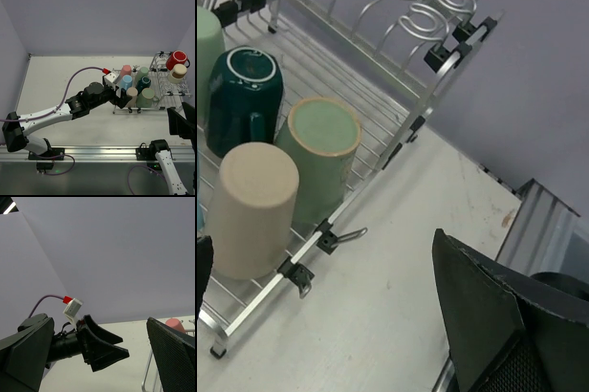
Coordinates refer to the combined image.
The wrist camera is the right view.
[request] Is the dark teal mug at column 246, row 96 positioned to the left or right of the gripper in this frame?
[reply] Left
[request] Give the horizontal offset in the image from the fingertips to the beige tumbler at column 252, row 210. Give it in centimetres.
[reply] Left 6 cm
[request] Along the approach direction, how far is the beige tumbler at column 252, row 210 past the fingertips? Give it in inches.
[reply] 4 in
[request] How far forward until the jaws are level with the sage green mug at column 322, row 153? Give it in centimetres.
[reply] 18 cm
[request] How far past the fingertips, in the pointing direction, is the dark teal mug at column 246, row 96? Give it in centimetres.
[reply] 23 cm
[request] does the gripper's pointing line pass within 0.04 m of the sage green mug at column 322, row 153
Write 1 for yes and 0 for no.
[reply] 0
